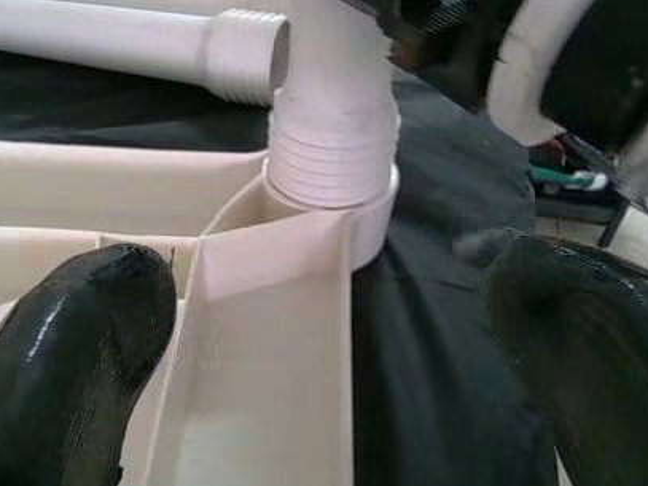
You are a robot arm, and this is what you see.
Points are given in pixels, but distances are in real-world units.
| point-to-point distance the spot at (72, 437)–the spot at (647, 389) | 5.7 centimeters |
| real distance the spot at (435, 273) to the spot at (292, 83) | 11.4 centimeters |
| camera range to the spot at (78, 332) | 7.1 centimeters |
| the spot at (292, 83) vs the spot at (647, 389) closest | The spot at (647, 389) |
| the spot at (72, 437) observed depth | 6.3 centimeters |
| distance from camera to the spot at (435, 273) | 31.6 centimeters |
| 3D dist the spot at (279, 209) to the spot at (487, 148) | 16.8 centimeters |
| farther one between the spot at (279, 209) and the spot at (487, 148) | The spot at (487, 148) |
